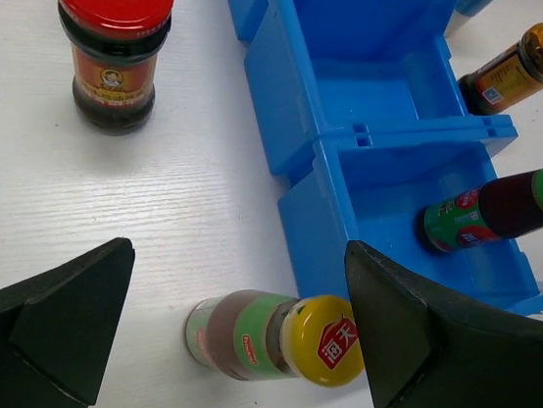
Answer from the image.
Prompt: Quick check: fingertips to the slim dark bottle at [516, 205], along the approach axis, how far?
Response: 11.1 cm from the fingertips.

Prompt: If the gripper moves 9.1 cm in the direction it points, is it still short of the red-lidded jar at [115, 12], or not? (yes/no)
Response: Yes.

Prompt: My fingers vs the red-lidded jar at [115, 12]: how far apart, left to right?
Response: Best guess: 7.1 cm left.

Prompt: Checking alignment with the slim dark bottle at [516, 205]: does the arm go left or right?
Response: Right.

